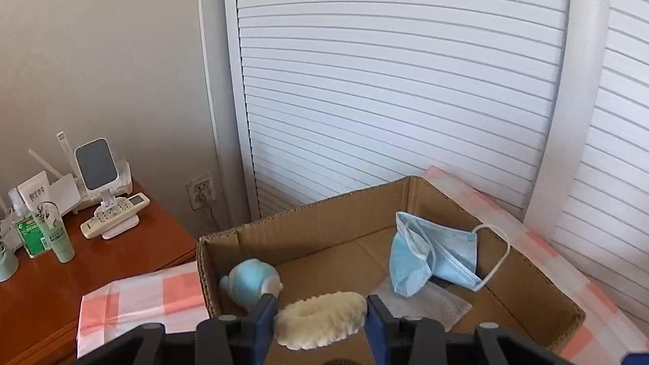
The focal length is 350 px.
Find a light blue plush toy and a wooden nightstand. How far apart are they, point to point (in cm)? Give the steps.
Light blue plush toy: pixel (250, 280), depth ≈ 29.2 cm
Wooden nightstand: pixel (68, 289), depth ≈ 42.1 cm
Gap across the image ≈ 32.8 cm
Depth gap = 42.1 - 29.2 = 12.9 cm
Total distance = √(gap across the image² + depth gap²) = √(32.8² + 12.9²) = 35.2 cm
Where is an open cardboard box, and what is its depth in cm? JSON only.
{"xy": [316, 205], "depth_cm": 35.4}
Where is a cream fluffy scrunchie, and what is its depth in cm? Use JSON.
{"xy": [321, 324], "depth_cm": 13.0}
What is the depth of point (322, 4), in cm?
55.6
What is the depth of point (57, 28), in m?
0.489
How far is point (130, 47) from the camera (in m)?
0.640
